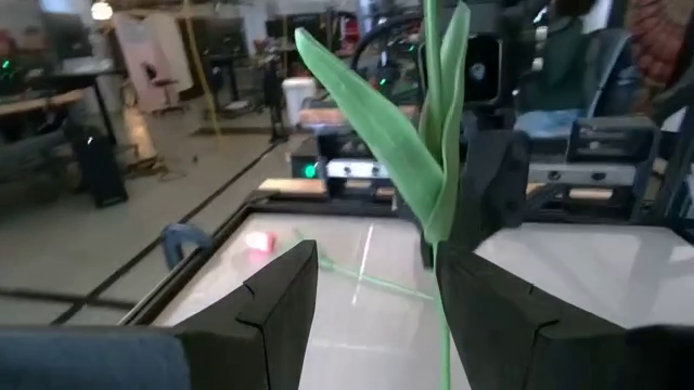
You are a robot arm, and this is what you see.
Q: Along the gripper's forward direction, how far do the fingertips have left to the broad green leaf at (382,125)? No need to be exact.
A: About 22 millimetres along the axis.
Q: To aim straight at the broad green leaf at (382,125), how far up or down in the gripper frame should the gripper travel? No need to be exact.
A: Estimate: 38 millimetres up.
